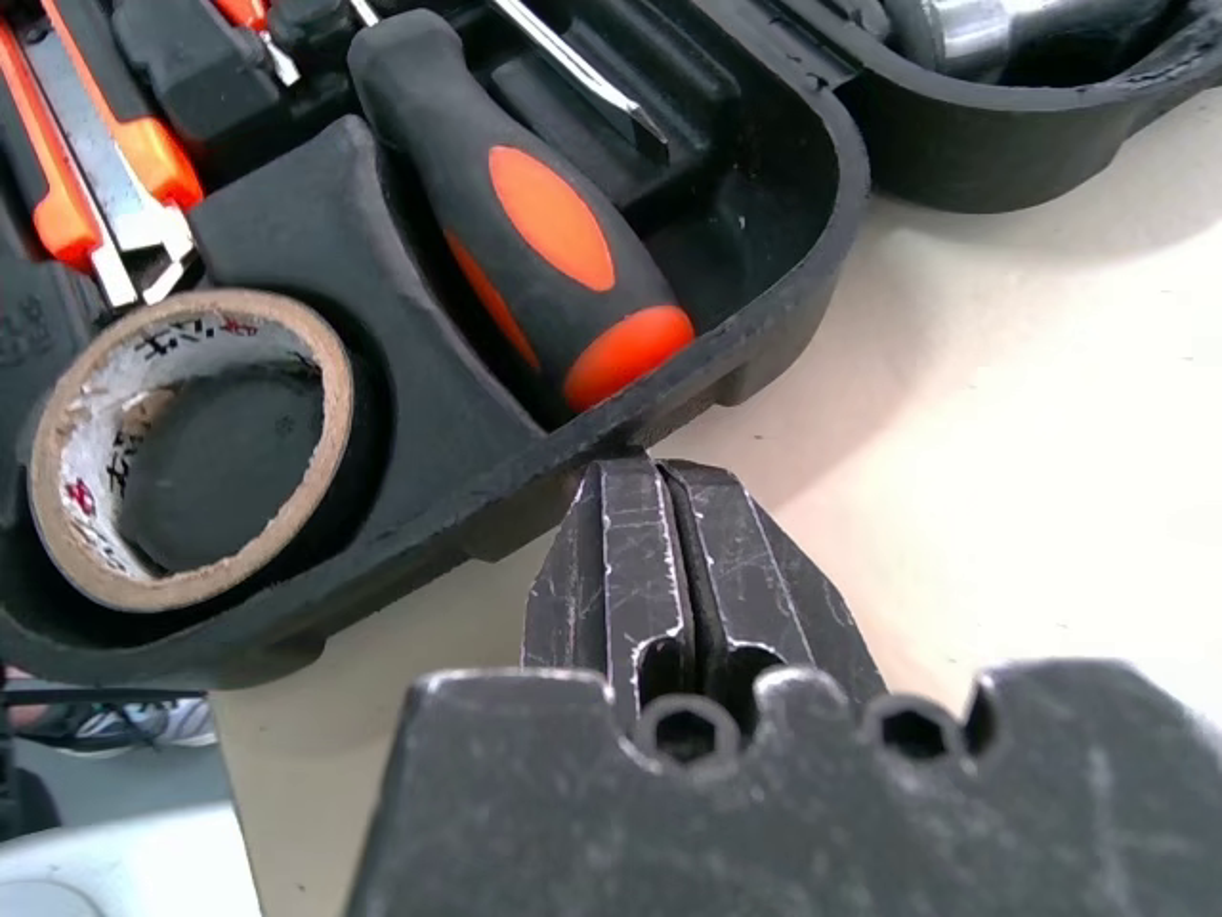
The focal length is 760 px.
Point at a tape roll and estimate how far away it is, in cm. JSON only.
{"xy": [193, 449], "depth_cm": 12.0}
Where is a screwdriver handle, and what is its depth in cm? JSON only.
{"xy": [545, 237], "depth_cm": 11.3}
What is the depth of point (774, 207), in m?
0.126
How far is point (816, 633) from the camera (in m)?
0.063
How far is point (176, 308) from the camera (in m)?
0.115
